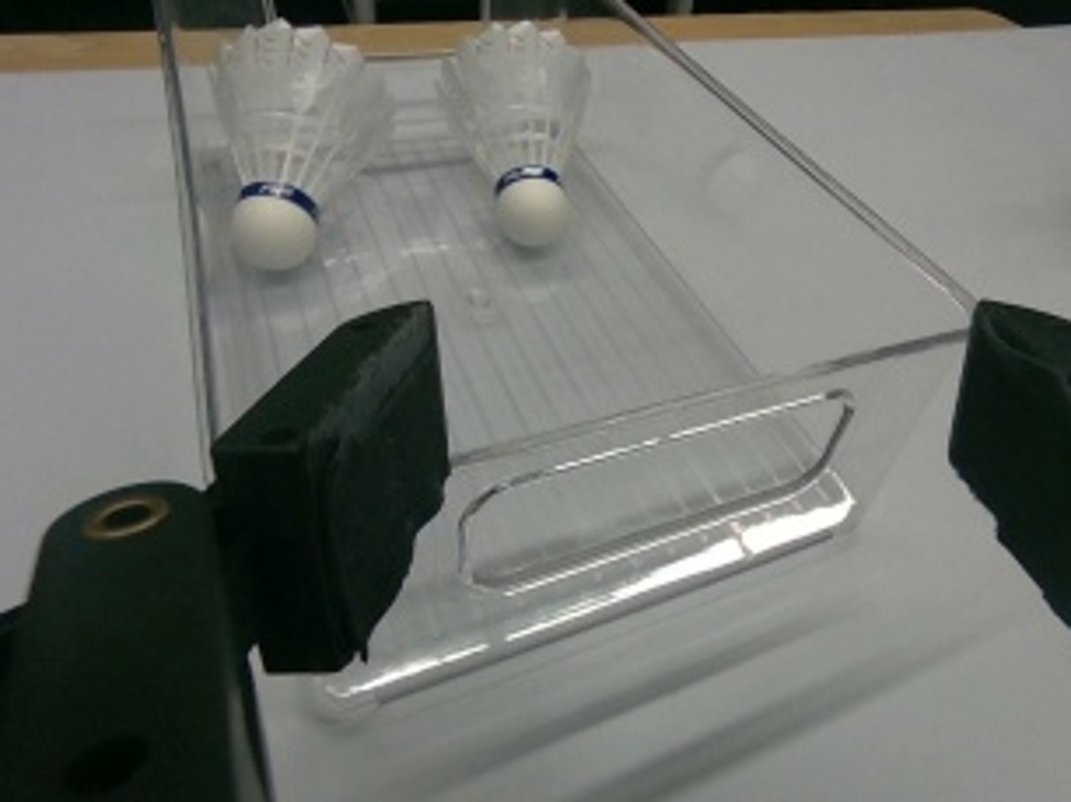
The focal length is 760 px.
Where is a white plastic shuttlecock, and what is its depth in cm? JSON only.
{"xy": [306, 106], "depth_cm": 25.7}
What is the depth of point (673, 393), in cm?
24.6
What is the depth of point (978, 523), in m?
0.227
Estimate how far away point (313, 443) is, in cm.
7.0
